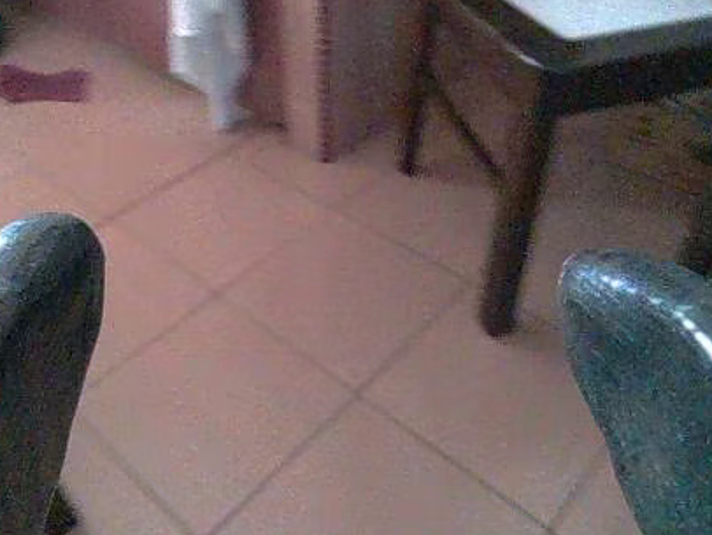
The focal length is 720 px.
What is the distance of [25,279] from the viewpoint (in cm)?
7.5

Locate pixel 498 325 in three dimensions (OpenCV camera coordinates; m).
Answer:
(0.193, 0.077, 1.005)

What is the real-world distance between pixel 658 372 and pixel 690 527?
0.052ft

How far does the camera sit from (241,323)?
102.2 cm

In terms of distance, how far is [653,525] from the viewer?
0.280 feet

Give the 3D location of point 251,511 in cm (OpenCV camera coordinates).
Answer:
(-12.2, 28.0, 83.5)

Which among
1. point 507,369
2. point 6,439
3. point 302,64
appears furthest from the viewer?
point 302,64

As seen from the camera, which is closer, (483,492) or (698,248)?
(483,492)

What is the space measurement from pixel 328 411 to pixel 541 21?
1.778ft

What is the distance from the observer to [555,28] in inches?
32.50

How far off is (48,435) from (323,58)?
1.148m

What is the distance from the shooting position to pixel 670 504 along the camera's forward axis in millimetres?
81

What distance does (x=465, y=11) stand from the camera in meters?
0.865

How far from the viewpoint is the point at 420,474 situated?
2.869 feet

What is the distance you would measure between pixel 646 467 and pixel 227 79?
1.296m

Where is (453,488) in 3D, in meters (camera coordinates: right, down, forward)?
(0.111, 0.256, 0.863)

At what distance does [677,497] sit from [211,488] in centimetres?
83.2

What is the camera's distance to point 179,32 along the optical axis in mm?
1181

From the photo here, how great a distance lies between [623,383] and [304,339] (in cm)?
92.5

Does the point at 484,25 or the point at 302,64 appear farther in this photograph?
the point at 302,64

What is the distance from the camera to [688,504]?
79 mm

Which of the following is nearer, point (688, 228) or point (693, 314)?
point (693, 314)

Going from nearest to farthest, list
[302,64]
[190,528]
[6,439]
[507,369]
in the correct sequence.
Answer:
[6,439], [190,528], [507,369], [302,64]
